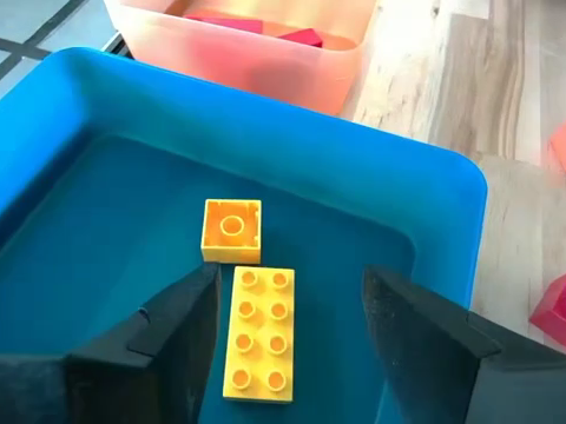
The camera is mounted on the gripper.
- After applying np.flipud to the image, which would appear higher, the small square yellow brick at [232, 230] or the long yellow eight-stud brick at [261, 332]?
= the long yellow eight-stud brick
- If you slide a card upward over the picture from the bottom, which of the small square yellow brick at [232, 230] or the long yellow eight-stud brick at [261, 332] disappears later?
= the small square yellow brick
